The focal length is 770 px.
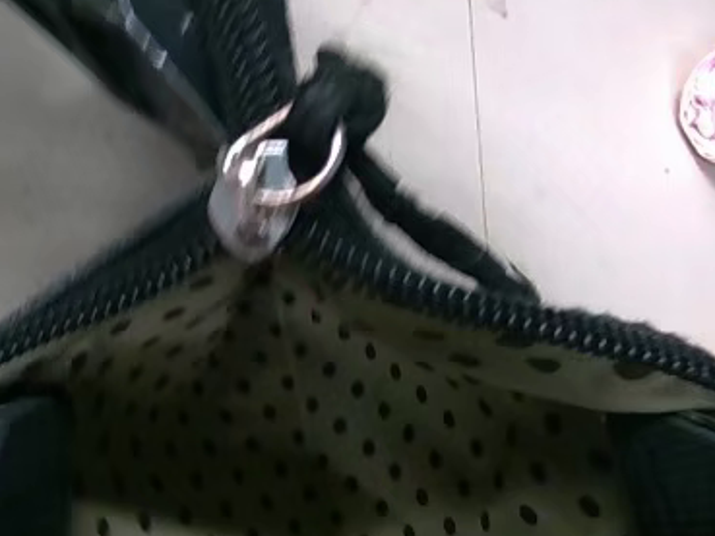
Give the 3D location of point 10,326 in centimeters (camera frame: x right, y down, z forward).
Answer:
(-3.5, 0.6, 7.2)

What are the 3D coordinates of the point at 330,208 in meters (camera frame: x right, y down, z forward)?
(-0.003, -0.006, 0.075)

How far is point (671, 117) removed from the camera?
1.216ft

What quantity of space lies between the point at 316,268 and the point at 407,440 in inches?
1.42

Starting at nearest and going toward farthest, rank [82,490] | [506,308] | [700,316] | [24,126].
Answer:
[506,308] < [82,490] < [24,126] < [700,316]

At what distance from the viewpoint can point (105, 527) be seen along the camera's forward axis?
100mm

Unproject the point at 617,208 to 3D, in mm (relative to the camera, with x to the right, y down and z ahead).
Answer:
(101, -23, 319)

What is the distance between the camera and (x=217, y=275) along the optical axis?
7.7cm

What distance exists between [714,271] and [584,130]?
8.6cm

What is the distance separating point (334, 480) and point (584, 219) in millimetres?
220

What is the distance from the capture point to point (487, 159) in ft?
0.916

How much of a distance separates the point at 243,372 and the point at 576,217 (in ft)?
0.727

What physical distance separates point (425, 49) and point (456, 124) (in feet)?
0.097

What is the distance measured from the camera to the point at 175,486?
4.08 inches

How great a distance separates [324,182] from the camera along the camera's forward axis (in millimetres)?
73

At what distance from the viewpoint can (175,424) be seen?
10.2 cm

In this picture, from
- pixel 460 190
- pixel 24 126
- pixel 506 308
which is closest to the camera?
pixel 506 308

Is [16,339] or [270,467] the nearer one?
[16,339]

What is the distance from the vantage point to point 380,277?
0.232 feet

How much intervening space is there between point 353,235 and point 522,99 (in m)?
0.247

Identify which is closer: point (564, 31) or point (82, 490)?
point (82, 490)

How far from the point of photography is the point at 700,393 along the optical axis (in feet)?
0.245

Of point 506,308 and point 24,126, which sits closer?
point 506,308
